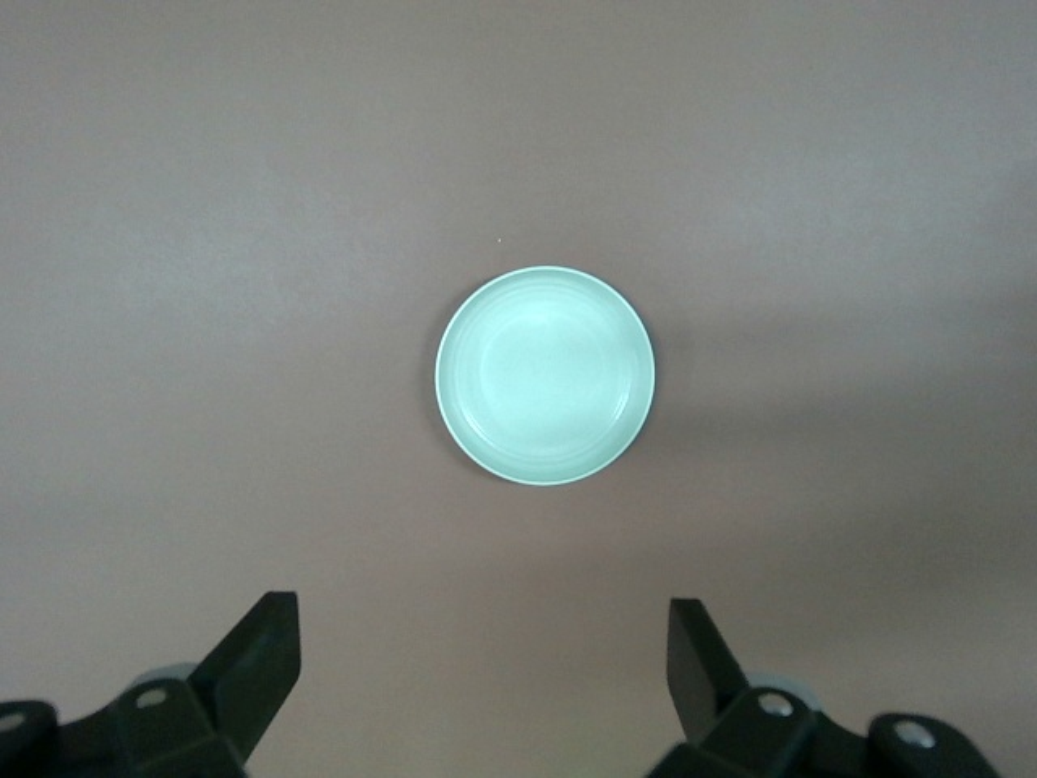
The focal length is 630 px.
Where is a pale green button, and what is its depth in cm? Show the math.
Location: (545, 365)
Edge pixels: (436, 375), (653, 375)
Size in the image = 653 - 436 = 217 px
Physical size ≈ 17.9 cm
Distance = focal length * physical size / size in the image = 630 * 17.9 / 217 = 52.0 cm
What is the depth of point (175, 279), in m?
0.518
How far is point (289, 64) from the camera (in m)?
0.491
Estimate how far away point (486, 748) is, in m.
0.582
